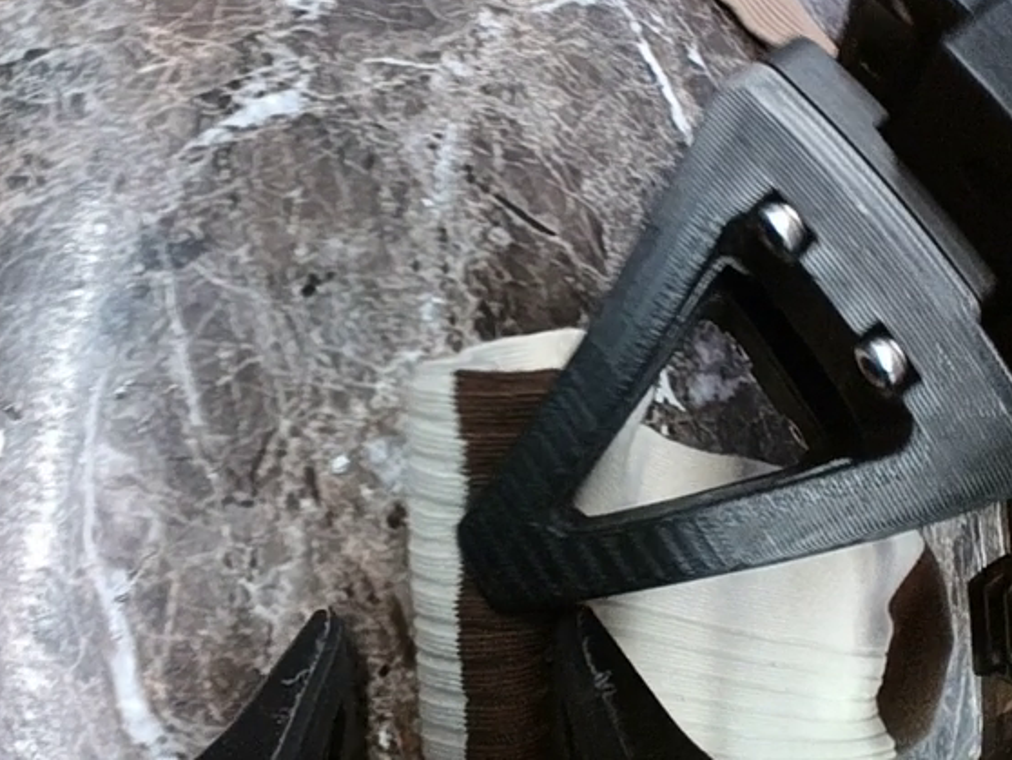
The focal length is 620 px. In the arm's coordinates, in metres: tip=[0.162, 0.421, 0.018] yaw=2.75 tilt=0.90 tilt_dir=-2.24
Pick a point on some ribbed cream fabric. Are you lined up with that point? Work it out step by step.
Ribbed cream fabric: at (762, 661)
Spot straight below the gripper: (438, 637)
Error right in the picture ≈ 0.071 m
Error up in the picture ≈ -0.013 m
Picture right, in the arm's axes = (cos(yaw), sin(yaw)) = (cos(2.75), sin(2.75)) = (-0.924, 0.382)
Picture up, in the arm's axes = (-sin(yaw), cos(yaw)) = (-0.382, -0.924)
Move = error right * picture right + error up * picture up = 0.071 * (-0.924, 0.382) + (-0.013) * (-0.382, -0.924) = (-0.061, 0.039) m
Goal = tip + move = (0.162, 0.421) + (-0.061, 0.039) = (0.101, 0.460) m
Length of the move = sqrt((-0.061)^2 + 0.039^2) = 0.072 m
Lined up (within 0.02 m)? 0.072 >= 0.02, so no
